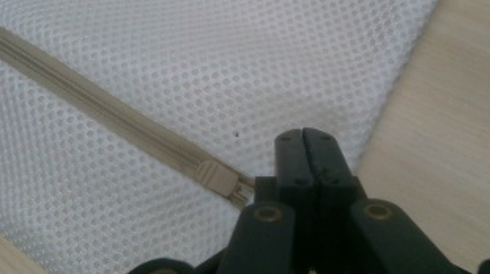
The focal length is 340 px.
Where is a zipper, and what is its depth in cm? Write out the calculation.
Position in the image: (144, 133)
Edge pixels: (82, 111), (97, 87)
Apparent size = √((97 - 82)² + (111 - 87)²) = 28 px
True size ≈ 1.2 cm
Depth = focal length × true size / apparent size = 340 × 1.2 / 28 = 14.6 cm
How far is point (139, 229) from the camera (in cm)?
12.3
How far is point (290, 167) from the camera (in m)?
0.08
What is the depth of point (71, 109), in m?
0.15
